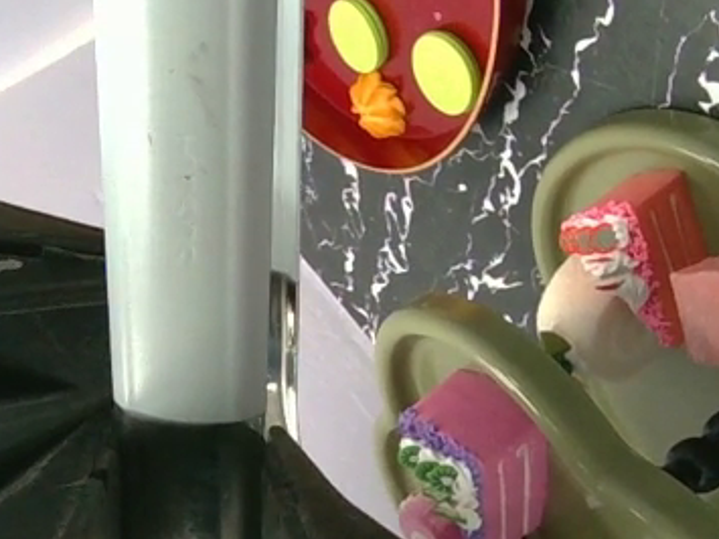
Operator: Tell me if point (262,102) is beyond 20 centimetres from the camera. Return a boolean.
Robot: False
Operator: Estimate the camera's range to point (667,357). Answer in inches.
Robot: Around 17.3 inches.
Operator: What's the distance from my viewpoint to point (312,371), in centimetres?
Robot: Around 75.9 centimetres.
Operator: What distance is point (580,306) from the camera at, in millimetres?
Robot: Around 422 millimetres.
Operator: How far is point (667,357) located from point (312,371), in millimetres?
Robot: Around 373 millimetres.
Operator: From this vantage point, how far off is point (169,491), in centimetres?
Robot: Around 11.5 centimetres.
